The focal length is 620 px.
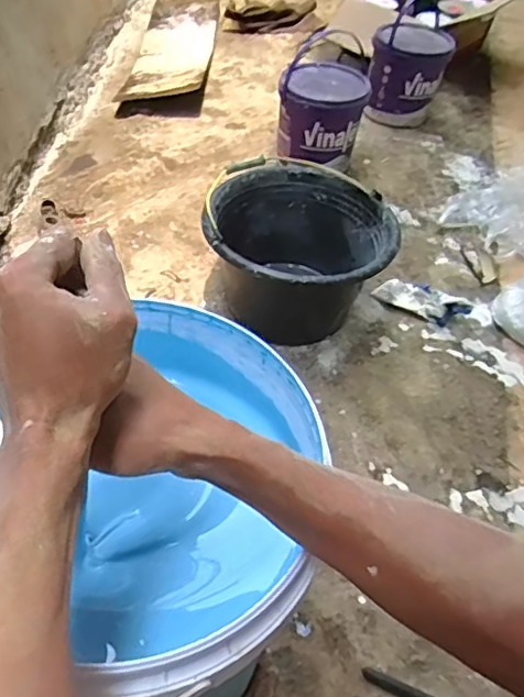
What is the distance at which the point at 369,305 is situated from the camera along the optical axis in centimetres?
113.7

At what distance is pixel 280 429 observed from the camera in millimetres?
552

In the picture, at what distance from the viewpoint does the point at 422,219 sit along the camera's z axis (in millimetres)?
1327

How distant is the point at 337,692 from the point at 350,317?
603mm

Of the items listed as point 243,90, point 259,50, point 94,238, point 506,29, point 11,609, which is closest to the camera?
point 11,609

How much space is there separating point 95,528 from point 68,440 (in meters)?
0.209

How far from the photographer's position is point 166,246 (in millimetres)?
1193

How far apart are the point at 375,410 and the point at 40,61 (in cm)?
100.1

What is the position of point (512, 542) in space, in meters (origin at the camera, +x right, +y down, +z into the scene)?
(0.135, 0.105, 0.354)

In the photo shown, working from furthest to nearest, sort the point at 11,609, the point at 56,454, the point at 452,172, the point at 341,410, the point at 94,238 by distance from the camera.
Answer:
the point at 452,172 > the point at 341,410 > the point at 94,238 > the point at 56,454 > the point at 11,609

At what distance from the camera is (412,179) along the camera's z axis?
1438mm

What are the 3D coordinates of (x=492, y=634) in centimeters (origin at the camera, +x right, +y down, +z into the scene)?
(12.0, 15.0, 34.3)

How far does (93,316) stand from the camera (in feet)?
1.012

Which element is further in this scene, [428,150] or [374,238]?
[428,150]

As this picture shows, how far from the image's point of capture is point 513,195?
4.677ft

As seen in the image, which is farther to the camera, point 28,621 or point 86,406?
point 86,406

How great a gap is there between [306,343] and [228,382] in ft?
1.601

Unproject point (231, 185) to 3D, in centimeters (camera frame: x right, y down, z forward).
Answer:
(-5.0, -26.7, 101.1)

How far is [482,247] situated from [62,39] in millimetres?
1028

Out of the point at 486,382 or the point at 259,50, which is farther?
the point at 259,50

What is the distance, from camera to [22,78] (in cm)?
119.5

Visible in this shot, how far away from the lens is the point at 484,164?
1509 mm

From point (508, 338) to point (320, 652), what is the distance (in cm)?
62.4
